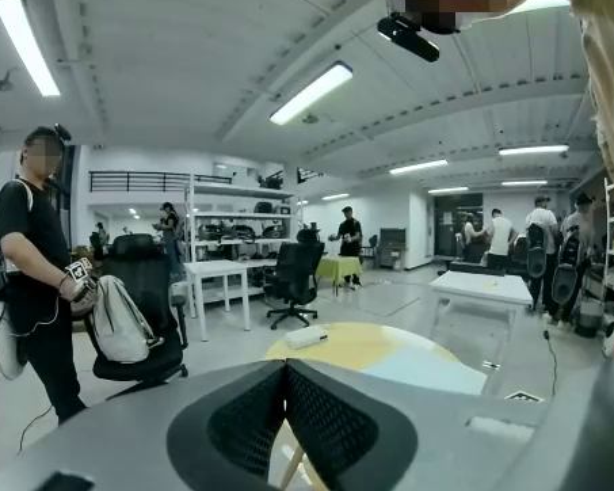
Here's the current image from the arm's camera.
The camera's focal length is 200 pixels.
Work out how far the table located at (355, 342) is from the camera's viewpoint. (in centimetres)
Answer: ~63.0 cm
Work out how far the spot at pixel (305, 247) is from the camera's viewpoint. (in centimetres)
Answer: ~207.1 cm
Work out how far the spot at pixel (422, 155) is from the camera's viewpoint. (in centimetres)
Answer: ~387.6 cm
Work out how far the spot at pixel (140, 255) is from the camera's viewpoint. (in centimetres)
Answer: ~109.1 cm
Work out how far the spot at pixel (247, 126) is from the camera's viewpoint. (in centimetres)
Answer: ~280.3 cm
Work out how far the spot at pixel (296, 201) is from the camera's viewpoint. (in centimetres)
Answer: ~376.7 cm
